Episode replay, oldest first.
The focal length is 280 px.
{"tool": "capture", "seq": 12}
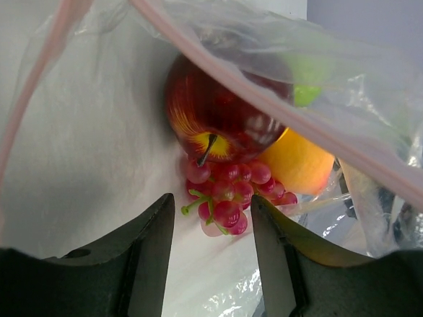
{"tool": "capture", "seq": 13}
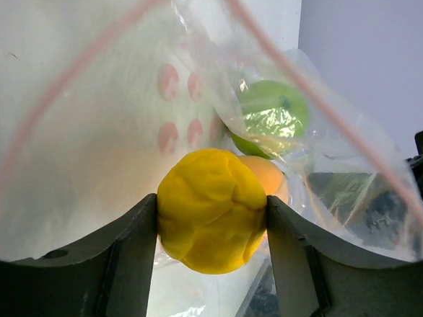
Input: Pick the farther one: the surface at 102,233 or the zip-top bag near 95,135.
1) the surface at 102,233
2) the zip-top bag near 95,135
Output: 2
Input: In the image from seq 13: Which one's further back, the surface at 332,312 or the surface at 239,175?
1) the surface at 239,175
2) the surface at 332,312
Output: 1
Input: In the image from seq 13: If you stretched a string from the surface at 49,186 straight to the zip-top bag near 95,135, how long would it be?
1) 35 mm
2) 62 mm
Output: 1
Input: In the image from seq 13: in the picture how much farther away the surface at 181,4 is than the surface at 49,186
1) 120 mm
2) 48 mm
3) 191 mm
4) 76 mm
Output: 4
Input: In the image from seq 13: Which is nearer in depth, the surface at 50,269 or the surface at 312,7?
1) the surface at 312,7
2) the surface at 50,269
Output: 2
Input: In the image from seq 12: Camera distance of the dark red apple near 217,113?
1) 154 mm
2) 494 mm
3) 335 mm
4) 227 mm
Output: 1
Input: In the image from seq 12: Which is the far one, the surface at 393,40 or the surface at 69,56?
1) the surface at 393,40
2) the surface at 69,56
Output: 1
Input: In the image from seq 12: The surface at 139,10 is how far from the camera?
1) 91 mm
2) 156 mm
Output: 2
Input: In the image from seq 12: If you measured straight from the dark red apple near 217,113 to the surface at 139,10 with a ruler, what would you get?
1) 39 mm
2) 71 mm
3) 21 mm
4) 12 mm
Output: 2
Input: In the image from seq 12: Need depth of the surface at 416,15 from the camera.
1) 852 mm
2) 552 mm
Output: 2
